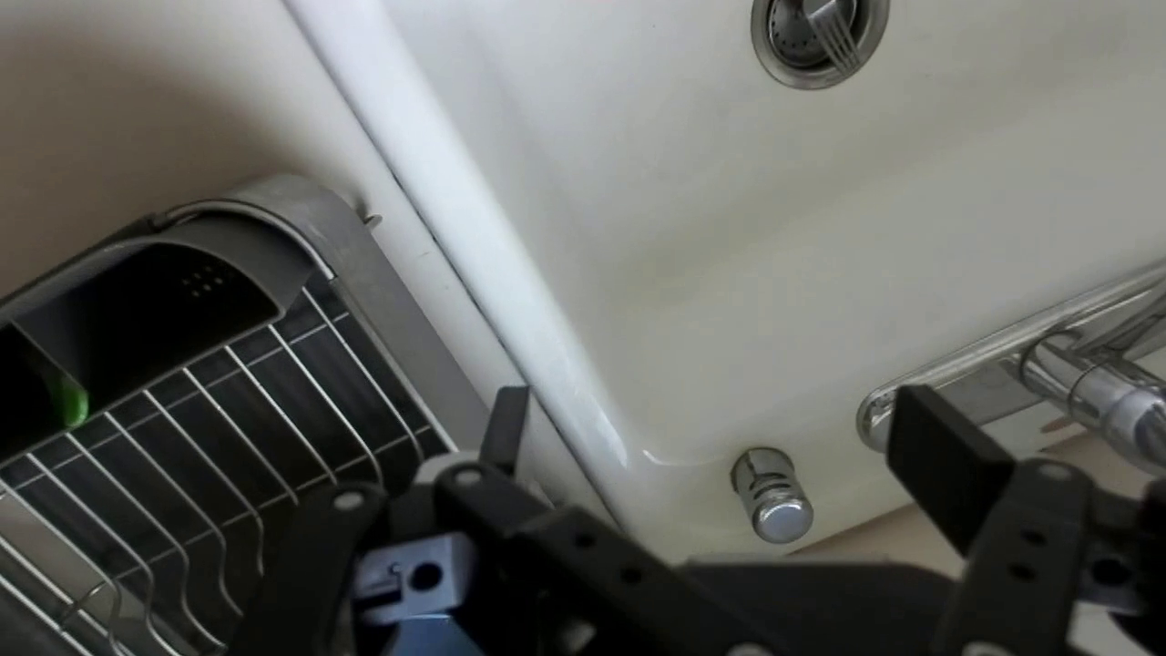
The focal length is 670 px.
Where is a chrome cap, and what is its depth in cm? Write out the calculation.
Position in the image: (773, 496)
Edge pixels: (750, 448), (793, 541)
Span in the image = sqrt((793 - 750)^2 + (541 - 448)^2) = 102 px
Physical span: about 6.6 cm
Distance from the camera = focal length * physical span / span in the image = 670 * 6.6 / 102 = 43.4 cm
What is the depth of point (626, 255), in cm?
58.9
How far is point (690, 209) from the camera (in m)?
0.587
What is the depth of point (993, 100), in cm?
55.5
